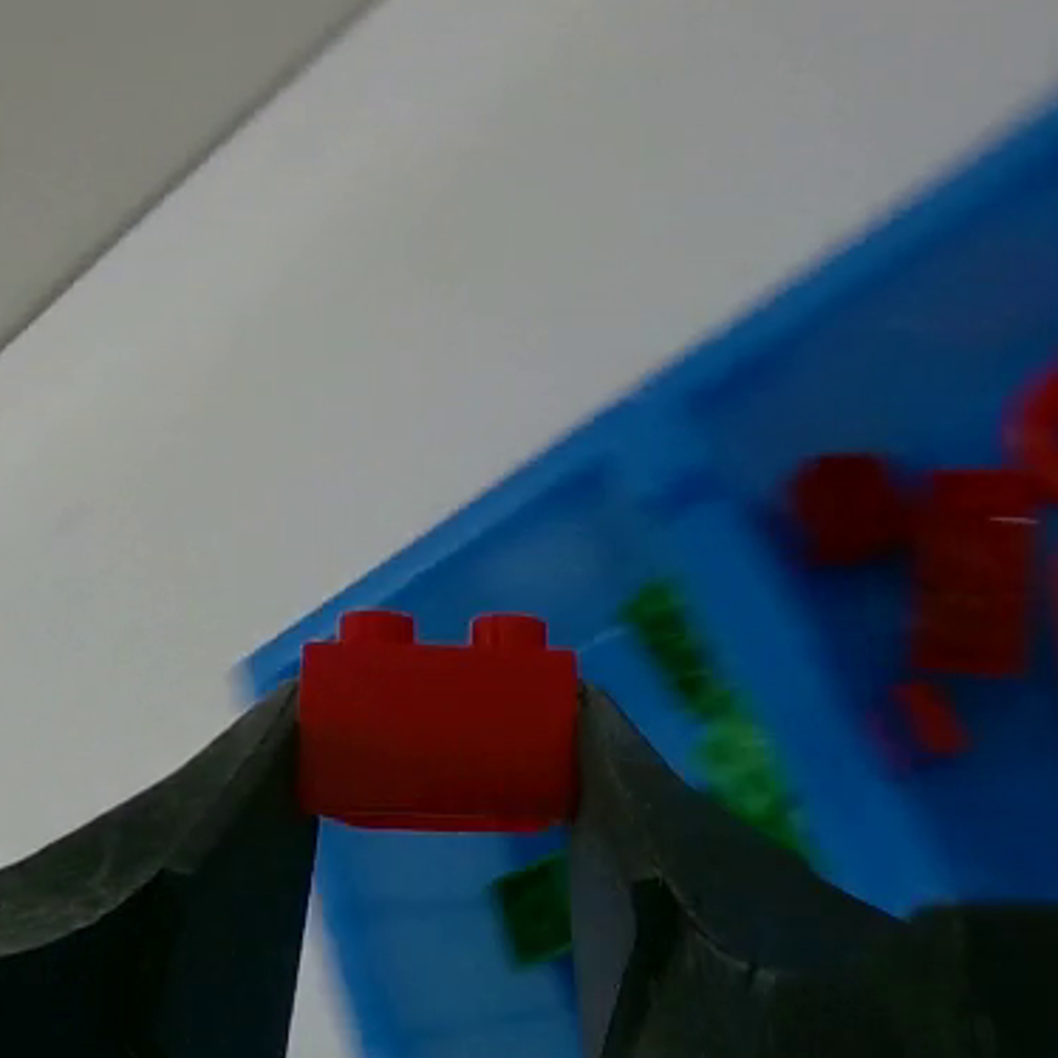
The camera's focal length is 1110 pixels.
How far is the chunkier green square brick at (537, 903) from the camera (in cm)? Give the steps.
Physical span ≈ 3.1 cm
Opposite edges: (526, 868), (555, 957)
Span in pixels = √((555 − 526)² + (957 − 868)²) = 94 px
Depth = focal length × physical span / span in pixels = 1110 × 3.1 / 94 = 36.6 cm
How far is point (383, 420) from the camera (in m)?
0.502
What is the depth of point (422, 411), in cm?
49.2
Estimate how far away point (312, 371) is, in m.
0.532
